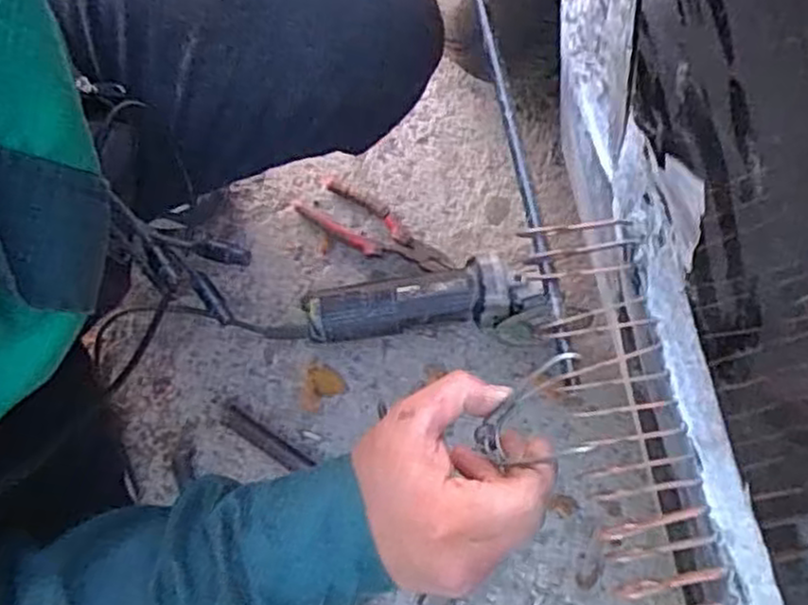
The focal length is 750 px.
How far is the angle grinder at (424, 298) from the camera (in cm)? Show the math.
Edges: (308, 330), (540, 281)
Real size across the line of sight ~ 24.7 cm
Size in the image = sqrt((540 - 308)**2 + (330 - 281)**2) = 237 px
Distance = focal length * real size / size in the image = 750 * 24.7 / 237 = 78.2 cm
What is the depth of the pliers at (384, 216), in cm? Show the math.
Edges: (300, 201), (430, 271)
Real size across the line of sight ~ 16.1 cm
Size in the image = sqrt((430 - 300)**2 + (271 - 201)**2) = 148 px
Distance = focal length * real size / size in the image = 750 * 16.1 / 148 = 81.6 cm
